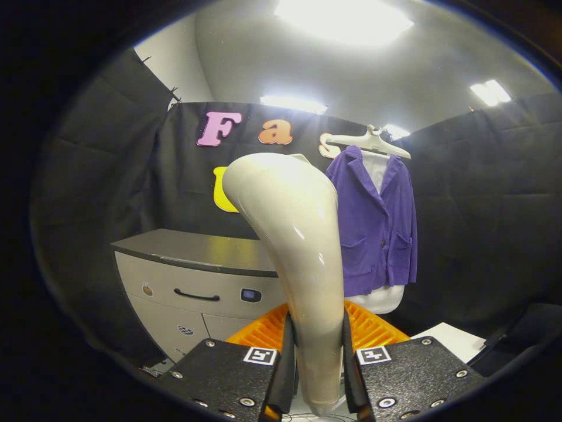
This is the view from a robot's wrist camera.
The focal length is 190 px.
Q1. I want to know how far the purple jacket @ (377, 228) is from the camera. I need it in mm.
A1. 611 mm.

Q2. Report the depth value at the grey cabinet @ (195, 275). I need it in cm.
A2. 38.8 cm.

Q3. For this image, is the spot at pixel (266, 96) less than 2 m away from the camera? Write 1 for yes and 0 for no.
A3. 0

